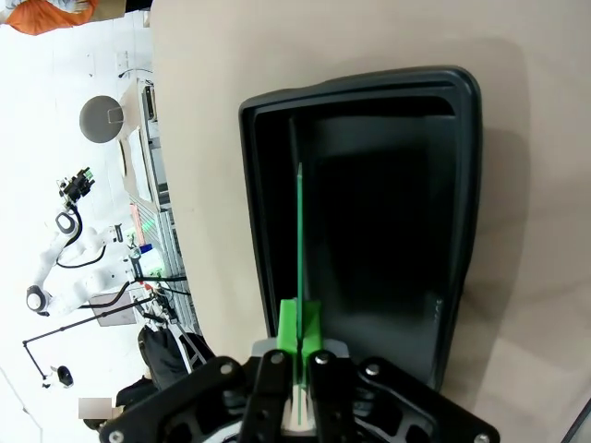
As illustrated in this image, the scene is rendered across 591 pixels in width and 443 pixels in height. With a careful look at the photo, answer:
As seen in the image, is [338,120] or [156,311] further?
[156,311]

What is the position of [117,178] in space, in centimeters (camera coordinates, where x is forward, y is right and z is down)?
(251.9, -151.8, -44.5)

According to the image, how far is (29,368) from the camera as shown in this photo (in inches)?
85.53

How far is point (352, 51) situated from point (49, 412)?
3814 millimetres

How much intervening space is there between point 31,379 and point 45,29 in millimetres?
2973

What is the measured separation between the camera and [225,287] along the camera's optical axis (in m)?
0.384

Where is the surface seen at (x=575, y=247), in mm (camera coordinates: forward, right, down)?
(85, 97, 6)

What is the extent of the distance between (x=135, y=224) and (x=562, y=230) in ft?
7.385

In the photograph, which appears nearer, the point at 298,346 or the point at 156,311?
the point at 298,346

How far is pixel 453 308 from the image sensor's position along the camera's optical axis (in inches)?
4.24

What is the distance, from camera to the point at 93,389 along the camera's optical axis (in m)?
2.478

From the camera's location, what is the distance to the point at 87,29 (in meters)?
2.145

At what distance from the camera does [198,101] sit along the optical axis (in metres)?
0.311

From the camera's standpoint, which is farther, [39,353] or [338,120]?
[39,353]

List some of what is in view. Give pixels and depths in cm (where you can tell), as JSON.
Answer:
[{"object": "BCB", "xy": [301, 231]}, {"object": "tray", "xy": [442, 221], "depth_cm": 13.0}]

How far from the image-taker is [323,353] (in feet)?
0.358

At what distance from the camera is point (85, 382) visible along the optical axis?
243.6cm

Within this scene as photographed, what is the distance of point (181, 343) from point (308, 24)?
1.663 metres
